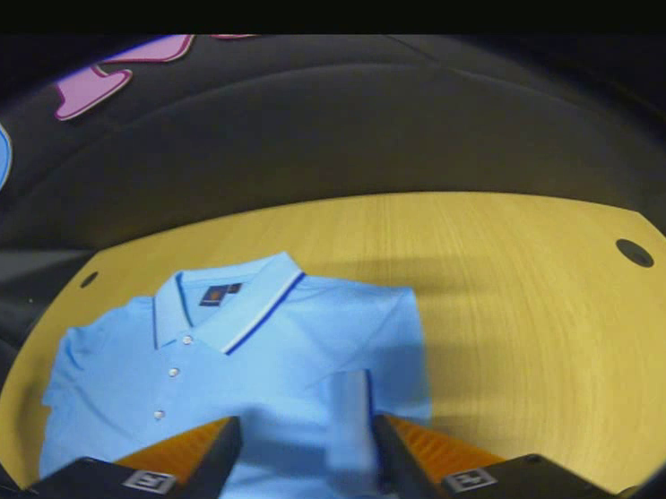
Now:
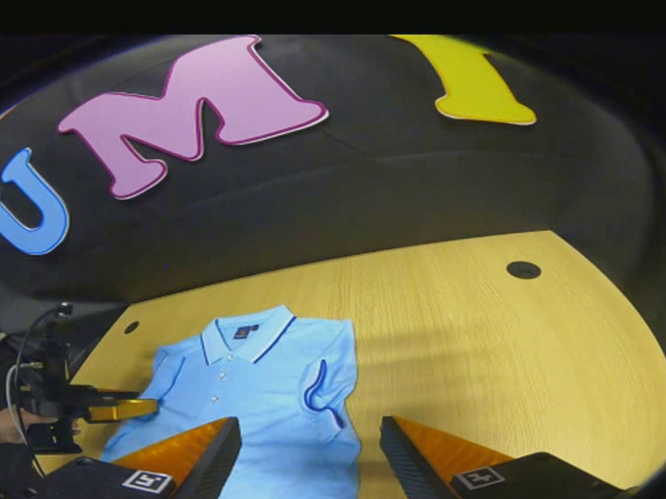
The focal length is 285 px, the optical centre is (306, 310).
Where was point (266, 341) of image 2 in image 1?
[253, 314]
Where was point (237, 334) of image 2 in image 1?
[206, 298]
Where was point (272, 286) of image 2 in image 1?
[271, 225]
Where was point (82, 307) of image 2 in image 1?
[41, 257]
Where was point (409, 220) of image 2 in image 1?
[486, 152]
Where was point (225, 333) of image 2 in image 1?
[188, 296]
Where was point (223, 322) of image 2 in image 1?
[189, 278]
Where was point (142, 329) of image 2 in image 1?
[100, 281]
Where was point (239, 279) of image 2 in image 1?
[226, 215]
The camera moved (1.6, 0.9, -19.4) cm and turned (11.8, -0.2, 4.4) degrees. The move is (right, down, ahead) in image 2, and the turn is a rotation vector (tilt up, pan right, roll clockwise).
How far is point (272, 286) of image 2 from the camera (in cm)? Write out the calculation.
Same point in image 1: (271, 225)
Lens distortion: too large to triangulate
Depth by eye ≈ 59.9 cm
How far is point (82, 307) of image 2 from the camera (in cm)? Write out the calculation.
Same point in image 1: (41, 257)
Lens distortion: too large to triangulate
Depth by eye ≈ 65.8 cm
